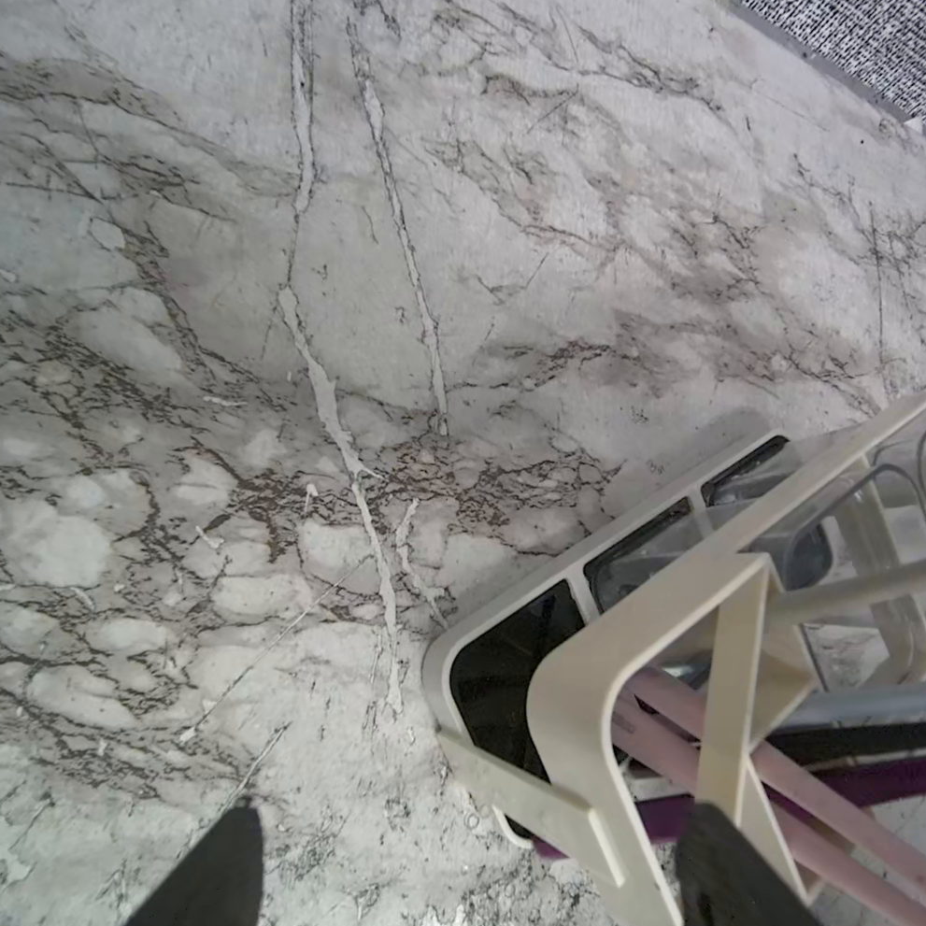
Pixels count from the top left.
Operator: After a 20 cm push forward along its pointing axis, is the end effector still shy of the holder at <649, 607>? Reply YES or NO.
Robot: NO
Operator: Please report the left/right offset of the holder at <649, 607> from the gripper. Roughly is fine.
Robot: Just about 5 cm to the right.
